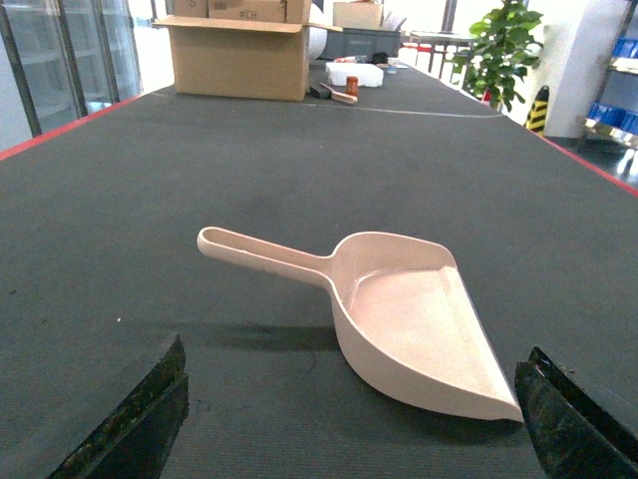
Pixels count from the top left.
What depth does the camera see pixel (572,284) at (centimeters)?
Roughly 49.0 cm.

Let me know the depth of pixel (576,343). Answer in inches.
Roughly 15.7 in.

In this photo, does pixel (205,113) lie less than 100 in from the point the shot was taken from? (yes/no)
Yes.

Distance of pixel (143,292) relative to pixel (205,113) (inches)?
Roughly 40.1 in.

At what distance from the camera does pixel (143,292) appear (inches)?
Roughly 17.3 in.

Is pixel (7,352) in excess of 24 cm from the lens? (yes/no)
Yes.

